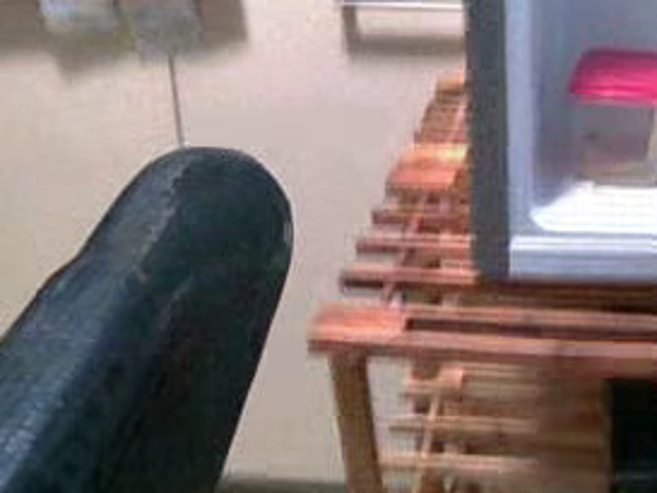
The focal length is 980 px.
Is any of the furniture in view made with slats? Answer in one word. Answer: Yes
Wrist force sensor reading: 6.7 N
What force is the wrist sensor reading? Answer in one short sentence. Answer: The wrist force sensor reads 6.7 N.
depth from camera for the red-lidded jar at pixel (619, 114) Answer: 57.1 cm.
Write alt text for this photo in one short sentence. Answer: A dark gripper finger reaches in beside a slatted wooden rack with an open grey box on top.
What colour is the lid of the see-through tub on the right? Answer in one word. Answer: Pink
